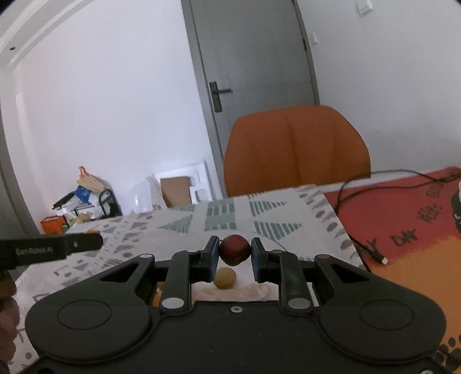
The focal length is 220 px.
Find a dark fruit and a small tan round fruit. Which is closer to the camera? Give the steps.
Dark fruit: at (234, 248), depth ≈ 12.2 cm
Small tan round fruit: at (226, 277), depth ≈ 22.8 cm
Comparison: 12.2 < 22.8
Closer: dark fruit
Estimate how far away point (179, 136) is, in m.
1.590
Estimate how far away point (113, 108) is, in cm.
148.5
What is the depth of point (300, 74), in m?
1.401
